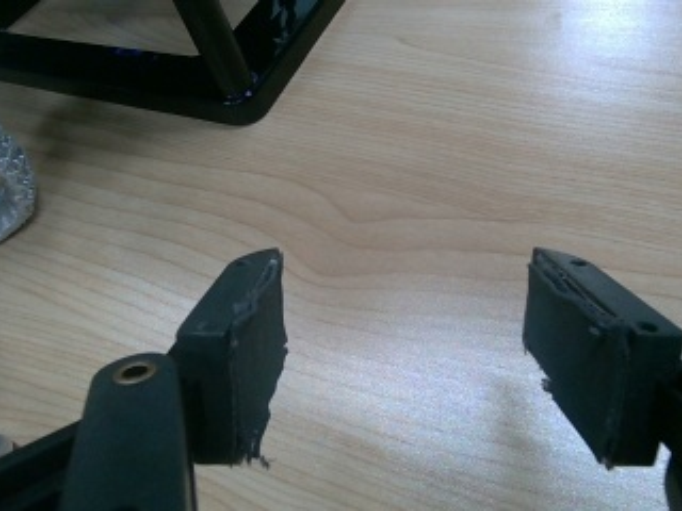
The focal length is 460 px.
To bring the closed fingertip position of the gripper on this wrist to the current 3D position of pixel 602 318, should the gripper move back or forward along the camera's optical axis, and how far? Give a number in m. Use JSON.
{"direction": "back", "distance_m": 0.039}

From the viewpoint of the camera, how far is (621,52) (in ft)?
0.643

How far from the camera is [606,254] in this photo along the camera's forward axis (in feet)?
0.500

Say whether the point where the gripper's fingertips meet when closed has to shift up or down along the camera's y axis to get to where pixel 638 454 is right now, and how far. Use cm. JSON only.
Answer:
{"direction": "down", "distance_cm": 2.5}

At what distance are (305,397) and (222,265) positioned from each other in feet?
0.209

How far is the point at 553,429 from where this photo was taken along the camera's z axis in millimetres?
130

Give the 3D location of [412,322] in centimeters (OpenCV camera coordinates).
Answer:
(2.4, 2.3, 15.5)

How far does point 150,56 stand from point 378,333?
194mm

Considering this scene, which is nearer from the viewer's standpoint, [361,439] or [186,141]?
[361,439]

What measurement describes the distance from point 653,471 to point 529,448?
3.2cm

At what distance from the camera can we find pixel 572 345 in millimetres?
81

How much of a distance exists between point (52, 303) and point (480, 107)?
0.639 feet

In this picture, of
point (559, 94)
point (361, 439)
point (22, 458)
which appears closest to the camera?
point (22, 458)

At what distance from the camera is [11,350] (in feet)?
0.604

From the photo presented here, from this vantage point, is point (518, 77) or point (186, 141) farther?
point (186, 141)

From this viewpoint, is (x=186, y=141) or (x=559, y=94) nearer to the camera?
(x=559, y=94)

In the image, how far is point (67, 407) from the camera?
16.6 cm

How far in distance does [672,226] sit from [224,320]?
6.10 inches

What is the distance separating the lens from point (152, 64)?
0.243m

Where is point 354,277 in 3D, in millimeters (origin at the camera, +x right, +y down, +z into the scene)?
(5, 8, 168)

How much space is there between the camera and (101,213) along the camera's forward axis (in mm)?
212

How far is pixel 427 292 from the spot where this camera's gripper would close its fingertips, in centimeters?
5.0

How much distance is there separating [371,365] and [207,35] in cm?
15.0

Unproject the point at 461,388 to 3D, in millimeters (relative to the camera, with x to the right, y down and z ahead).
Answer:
(37, 41, 141)

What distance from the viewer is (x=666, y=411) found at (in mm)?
67

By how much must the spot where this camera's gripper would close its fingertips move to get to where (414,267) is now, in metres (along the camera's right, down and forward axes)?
(0.012, -0.002, 0.054)

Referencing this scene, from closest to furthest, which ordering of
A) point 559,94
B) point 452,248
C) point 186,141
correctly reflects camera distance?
point 452,248 → point 559,94 → point 186,141
